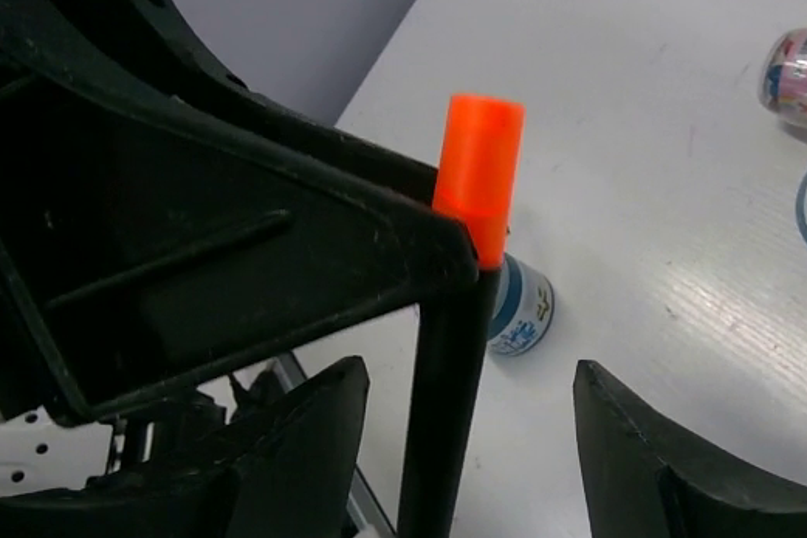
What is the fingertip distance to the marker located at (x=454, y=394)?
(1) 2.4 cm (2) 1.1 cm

(1)

